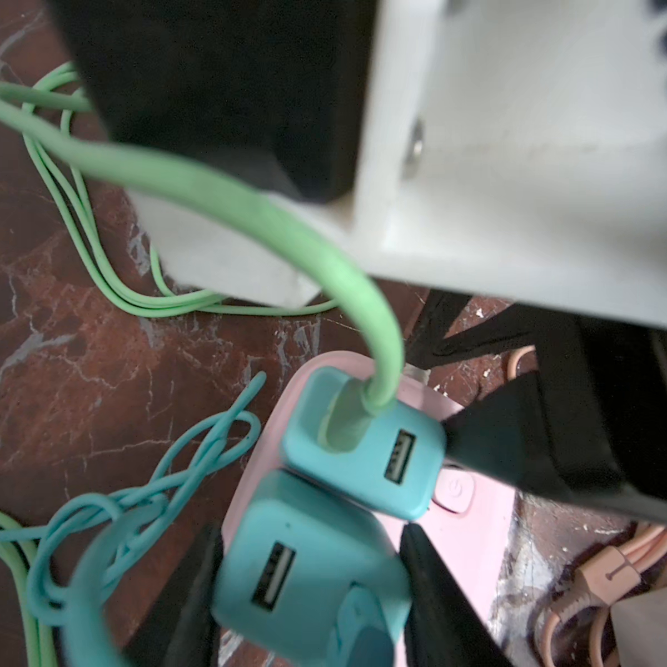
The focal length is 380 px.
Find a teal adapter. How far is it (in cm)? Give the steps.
Position in the image: (310, 547)
Edges: (233, 540), (404, 623)
Span in pixels = √((404 − 233)² + (623 − 540)²) = 190 px
Physical span ≈ 3.9 cm
Depth = focal length × physical span / span in pixels = 380 × 3.9 / 190 = 7.8 cm
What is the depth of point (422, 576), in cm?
7.6
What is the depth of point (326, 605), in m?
0.078
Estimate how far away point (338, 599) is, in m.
0.078
